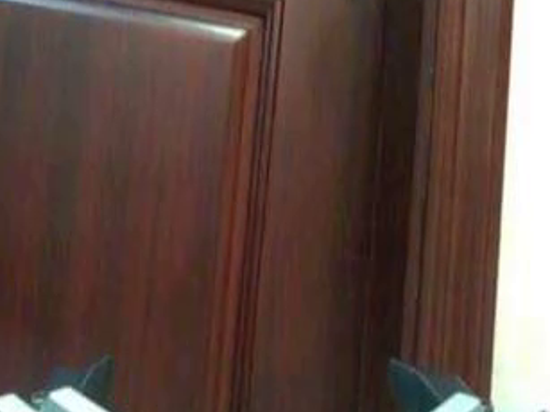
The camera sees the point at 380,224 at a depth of sixty-one centimetres.
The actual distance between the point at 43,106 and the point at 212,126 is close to seventeen centimetres.
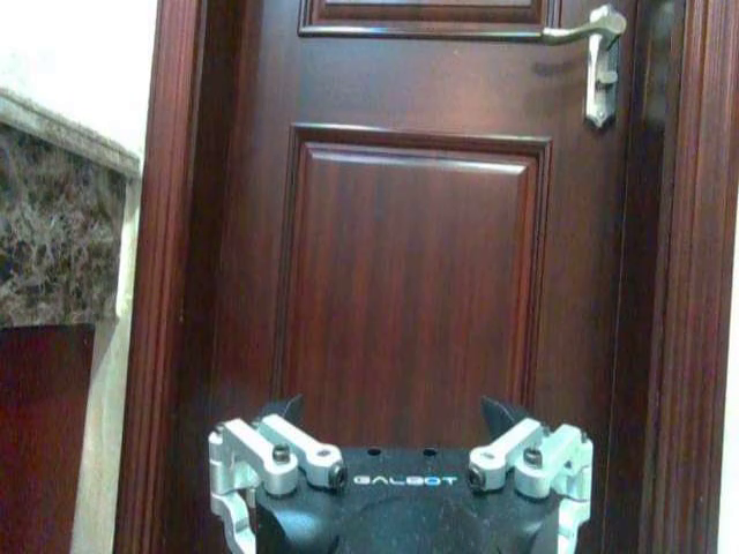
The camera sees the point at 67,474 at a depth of fifty-nine centimetres.
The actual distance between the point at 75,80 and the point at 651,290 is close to ninety-two centimetres.
